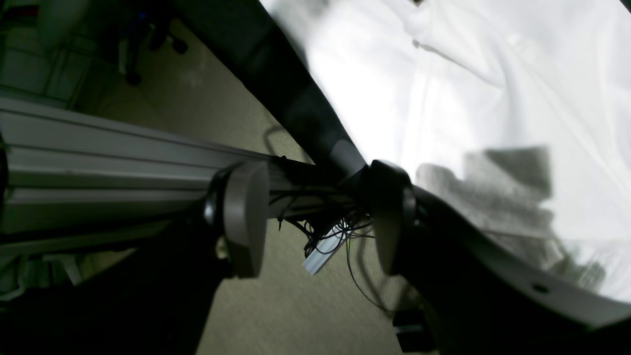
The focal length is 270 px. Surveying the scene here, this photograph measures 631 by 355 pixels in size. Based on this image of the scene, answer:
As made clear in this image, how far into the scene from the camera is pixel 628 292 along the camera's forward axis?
0.162m

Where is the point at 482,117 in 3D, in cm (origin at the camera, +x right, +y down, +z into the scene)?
(12.2, -4.5, 19.8)

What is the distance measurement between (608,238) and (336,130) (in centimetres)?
20.2

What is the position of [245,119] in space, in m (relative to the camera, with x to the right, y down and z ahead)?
(-0.379, -0.313, 1.449)

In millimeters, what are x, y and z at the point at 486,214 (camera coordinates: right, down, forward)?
(124, 26, 196)

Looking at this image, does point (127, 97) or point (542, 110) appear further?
point (127, 97)

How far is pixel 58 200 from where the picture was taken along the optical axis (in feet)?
0.467

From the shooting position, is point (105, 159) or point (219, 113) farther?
point (219, 113)

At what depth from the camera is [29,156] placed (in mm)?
132

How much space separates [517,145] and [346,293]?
973 millimetres

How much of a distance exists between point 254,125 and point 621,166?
1385mm

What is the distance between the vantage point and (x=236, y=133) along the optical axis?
57.90 inches

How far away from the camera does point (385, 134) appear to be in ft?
0.743

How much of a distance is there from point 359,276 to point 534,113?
3.083ft

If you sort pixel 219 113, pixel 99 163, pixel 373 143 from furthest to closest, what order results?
pixel 219 113 > pixel 373 143 > pixel 99 163

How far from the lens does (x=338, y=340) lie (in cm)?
104.7

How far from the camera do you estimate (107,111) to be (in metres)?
1.988

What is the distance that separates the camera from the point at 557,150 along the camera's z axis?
0.586ft

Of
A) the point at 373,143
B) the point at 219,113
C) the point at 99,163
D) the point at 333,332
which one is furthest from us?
the point at 219,113

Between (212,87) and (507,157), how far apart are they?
5.370ft

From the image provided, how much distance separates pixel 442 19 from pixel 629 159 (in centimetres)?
15.6

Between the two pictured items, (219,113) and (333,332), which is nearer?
(333,332)

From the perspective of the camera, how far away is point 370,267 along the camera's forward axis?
1.010 metres
